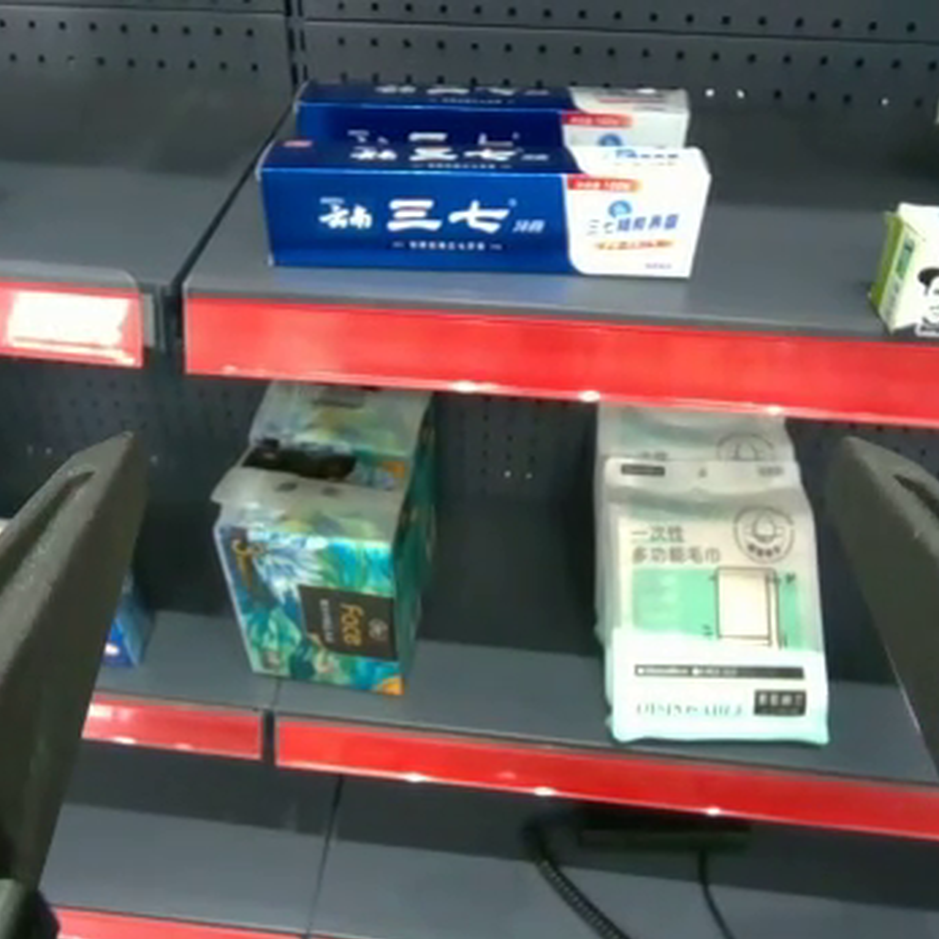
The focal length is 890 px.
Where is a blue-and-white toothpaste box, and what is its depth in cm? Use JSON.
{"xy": [362, 112], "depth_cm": 52.1}
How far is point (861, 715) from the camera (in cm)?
74.3
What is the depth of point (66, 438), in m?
0.935
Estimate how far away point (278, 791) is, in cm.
105.4
